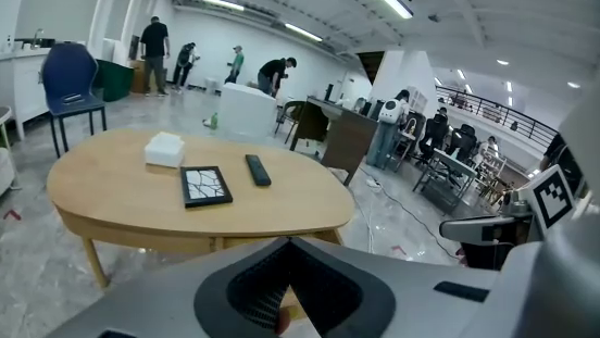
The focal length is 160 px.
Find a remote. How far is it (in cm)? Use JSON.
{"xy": [257, 171], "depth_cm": 51.2}
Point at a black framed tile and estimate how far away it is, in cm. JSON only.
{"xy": [204, 185], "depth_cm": 38.4}
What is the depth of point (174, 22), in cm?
353.8
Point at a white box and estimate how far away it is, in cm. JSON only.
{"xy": [164, 149], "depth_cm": 38.5}
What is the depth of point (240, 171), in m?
0.518
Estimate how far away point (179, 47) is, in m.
3.960
